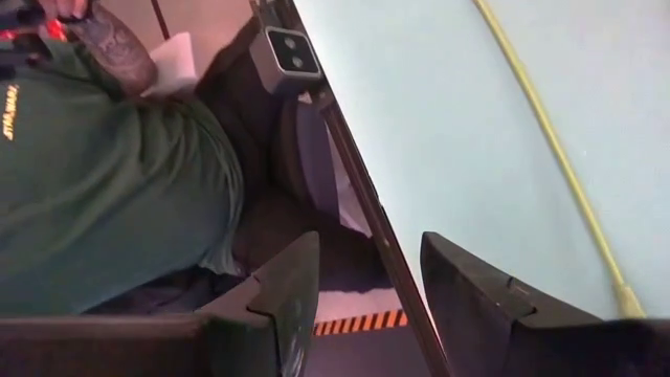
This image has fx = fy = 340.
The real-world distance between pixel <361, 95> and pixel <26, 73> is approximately 44.0cm.
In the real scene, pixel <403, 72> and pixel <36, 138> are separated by 44.5cm, point to point.
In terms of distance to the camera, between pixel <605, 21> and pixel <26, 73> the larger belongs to pixel <26, 73>.
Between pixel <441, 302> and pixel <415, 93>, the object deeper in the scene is pixel <415, 93>.
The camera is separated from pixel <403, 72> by 25.9cm.
